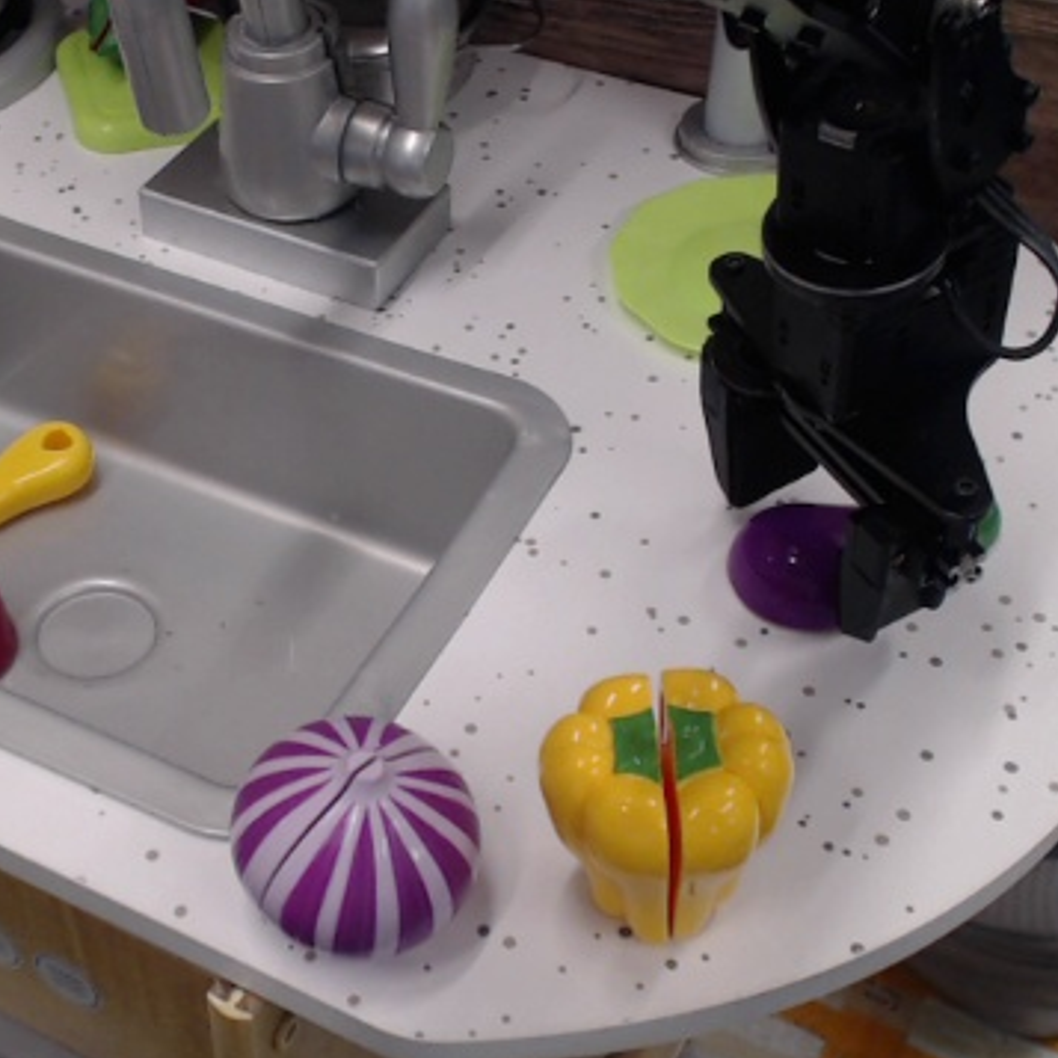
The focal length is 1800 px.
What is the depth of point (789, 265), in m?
0.388
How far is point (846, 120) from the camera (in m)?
0.363
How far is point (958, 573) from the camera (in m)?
0.413
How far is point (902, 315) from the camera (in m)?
0.399
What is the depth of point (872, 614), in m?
0.438
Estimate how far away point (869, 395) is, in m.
0.414
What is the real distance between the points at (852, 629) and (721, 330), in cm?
8.3
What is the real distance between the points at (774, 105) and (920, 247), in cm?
4.4
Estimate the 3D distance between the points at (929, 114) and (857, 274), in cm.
3.7
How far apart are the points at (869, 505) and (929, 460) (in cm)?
2.2
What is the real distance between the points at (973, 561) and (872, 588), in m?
0.025
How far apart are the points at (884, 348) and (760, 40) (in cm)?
8.0
